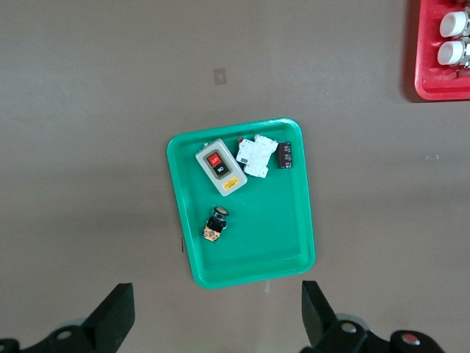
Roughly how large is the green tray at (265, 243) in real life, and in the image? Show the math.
Real span ≈ 33.4 cm
Edges: (231, 126), (256, 280)
Apparent span = sqrt((256 - 231)^2 + (280 - 126)^2) = 156 px
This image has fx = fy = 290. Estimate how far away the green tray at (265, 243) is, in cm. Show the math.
Depth = focal length * real span / apparent span = 290 * 33.4 / 156 = 62.1 cm
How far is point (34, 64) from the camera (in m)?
0.53
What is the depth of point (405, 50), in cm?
55.8
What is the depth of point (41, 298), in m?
0.63
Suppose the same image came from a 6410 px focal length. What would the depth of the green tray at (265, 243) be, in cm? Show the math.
Depth = focal length * real span / apparent span = 6410 * 33.4 / 156 = 1372.4 cm
